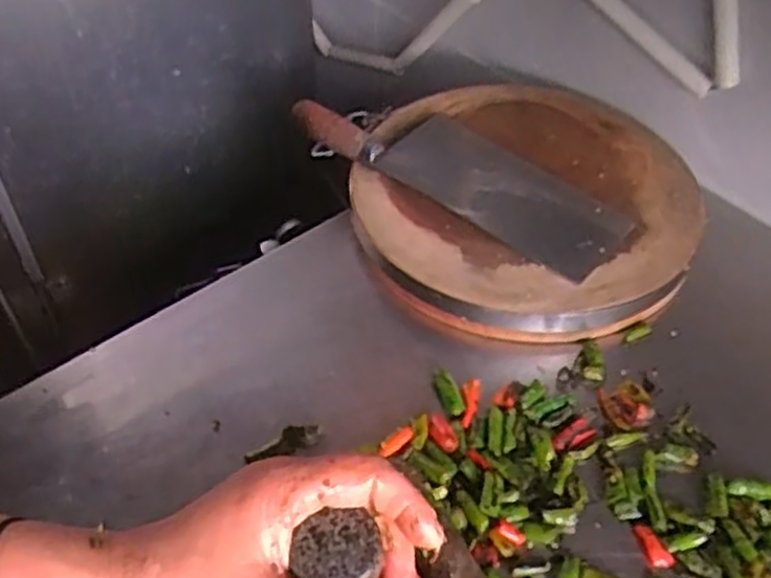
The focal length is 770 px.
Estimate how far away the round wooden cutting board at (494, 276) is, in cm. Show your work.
Opposite edges: (351, 216), (706, 216)
Actual size ≈ 34.3 cm
Apparent size = 706 - 351 = 355 px
Distance from the camera = focal length · actual size / apparent size = 770 · 34.3 / 355 = 74.4 cm
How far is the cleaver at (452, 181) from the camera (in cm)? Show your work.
Opposite edges: (302, 100), (599, 265)
Actual size ≈ 32.5 cm
Apparent size = √((599 - 302)² + (265 - 100)²) = 340 px
Distance from the camera = focal length · actual size / apparent size = 770 · 32.5 / 340 = 73.6 cm
